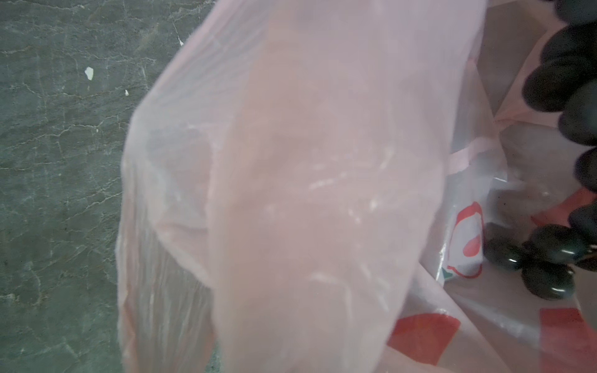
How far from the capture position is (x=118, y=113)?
15.3cm

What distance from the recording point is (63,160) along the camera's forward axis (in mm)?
147

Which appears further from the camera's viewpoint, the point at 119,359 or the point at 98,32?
the point at 98,32

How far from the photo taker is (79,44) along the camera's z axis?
0.162 metres

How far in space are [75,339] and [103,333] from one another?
0.017 m

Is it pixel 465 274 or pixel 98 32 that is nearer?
pixel 465 274

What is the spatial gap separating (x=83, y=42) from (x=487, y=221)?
1.041 feet

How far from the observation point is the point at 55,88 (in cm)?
15.6

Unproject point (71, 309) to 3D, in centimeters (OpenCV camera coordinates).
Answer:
(-14.3, 7.7, 13.1)

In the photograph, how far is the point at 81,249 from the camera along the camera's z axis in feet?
0.450

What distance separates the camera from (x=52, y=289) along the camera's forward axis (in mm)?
133

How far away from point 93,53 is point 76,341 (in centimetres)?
18.8

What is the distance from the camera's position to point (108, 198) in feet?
0.468

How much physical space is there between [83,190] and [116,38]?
0.369ft

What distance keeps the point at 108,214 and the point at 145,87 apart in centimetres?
8.9

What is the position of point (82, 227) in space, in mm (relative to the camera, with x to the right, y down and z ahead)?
(-144, 31, 140)

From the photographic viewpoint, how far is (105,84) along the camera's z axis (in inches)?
6.17

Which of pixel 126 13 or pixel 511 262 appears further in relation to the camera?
pixel 126 13

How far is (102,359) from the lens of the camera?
0.127 meters

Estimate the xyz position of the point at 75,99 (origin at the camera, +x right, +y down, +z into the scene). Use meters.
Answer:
(-0.165, -0.054, 0.155)

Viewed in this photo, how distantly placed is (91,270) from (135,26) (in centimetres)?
17.1
